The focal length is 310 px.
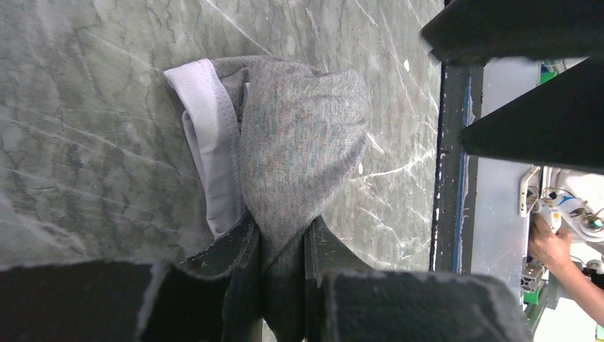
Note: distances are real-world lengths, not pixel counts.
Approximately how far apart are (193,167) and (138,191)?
0.079 ft

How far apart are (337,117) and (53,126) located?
0.311 feet

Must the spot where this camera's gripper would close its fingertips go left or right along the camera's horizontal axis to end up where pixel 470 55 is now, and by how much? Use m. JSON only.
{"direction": "right", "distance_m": 0.050}

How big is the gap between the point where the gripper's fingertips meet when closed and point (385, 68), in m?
0.150

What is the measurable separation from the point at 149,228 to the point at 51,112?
0.172ft

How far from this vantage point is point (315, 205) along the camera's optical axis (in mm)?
109

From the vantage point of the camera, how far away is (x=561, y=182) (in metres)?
0.893

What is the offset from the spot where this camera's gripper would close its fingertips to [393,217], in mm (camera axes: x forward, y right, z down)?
(112, 85, 21)

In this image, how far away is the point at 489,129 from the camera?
146 mm

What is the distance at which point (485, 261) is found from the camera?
0.463 m

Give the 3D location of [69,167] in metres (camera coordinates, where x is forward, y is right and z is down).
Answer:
(0.103, -0.079, -0.002)

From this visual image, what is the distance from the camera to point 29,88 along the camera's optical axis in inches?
3.74

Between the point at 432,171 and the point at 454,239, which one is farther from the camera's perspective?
the point at 454,239

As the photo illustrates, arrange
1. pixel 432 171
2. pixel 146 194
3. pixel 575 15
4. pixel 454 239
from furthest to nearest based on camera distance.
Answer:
1. pixel 454 239
2. pixel 432 171
3. pixel 146 194
4. pixel 575 15

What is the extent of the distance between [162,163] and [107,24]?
53 mm

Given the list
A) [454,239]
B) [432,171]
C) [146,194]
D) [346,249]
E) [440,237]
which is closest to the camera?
[346,249]

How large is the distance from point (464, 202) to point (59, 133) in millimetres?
385

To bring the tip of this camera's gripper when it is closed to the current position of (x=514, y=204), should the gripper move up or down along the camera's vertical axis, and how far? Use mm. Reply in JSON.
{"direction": "down", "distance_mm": 44}

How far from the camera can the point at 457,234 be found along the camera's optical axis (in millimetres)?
365

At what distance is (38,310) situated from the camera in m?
0.031

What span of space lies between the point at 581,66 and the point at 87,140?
0.202 meters

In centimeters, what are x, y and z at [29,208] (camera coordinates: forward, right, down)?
(9.7, -8.7, 1.1)

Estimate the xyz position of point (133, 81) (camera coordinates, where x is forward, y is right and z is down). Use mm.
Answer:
(115, -63, -35)

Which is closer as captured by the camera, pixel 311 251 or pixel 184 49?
pixel 311 251

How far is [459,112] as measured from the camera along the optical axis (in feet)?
1.141

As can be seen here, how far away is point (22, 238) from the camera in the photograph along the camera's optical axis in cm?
9.6

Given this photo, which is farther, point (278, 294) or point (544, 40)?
point (278, 294)
